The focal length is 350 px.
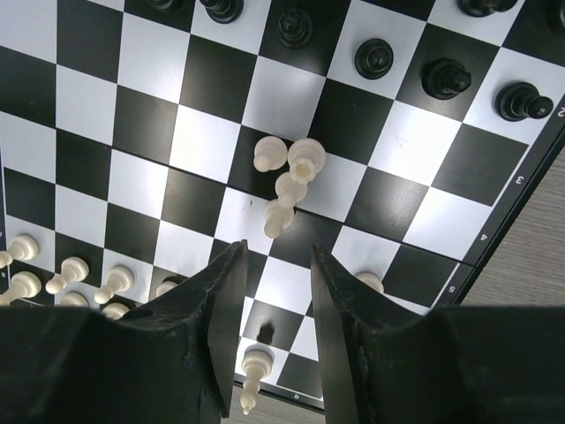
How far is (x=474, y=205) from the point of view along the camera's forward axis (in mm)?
164

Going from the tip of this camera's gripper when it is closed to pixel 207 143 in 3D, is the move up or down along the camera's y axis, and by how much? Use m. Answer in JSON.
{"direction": "up", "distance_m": 0.051}

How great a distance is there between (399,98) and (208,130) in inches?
3.49

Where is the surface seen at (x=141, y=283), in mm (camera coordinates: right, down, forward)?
(-87, 44, 211)

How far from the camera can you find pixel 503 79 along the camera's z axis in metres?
0.142

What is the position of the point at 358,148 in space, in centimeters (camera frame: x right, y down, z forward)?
(3.5, -2.9, 16.1)

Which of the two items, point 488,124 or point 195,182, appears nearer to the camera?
point 488,124

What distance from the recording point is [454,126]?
151 millimetres

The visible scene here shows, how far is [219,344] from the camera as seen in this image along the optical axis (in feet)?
0.284

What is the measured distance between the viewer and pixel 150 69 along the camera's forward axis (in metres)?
0.159

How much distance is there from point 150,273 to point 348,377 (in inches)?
6.72

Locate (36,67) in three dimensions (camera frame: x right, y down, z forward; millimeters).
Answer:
(-121, -70, 167)

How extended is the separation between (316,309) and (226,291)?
0.036 metres

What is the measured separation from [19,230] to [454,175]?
0.809 ft

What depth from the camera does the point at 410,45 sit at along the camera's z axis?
0.462 feet

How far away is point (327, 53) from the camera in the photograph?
146 mm

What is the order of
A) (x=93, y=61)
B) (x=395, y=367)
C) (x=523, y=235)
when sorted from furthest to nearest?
(x=523, y=235)
(x=93, y=61)
(x=395, y=367)

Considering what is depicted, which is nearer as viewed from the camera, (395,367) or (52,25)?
(395,367)

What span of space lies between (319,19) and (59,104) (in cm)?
13.4

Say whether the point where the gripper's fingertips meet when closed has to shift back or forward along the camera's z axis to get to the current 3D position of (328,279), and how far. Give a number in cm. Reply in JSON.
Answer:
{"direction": "back", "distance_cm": 4.9}

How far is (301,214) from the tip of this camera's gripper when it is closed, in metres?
0.035

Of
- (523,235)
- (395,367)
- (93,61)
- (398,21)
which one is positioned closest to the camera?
(395,367)

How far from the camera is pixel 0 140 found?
18.6 cm

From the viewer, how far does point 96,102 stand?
0.169 metres

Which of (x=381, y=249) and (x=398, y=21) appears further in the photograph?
(x=381, y=249)

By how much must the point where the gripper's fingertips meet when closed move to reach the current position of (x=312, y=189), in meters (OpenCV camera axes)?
(0.017, -0.029, 0.022)

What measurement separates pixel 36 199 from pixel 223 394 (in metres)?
0.173
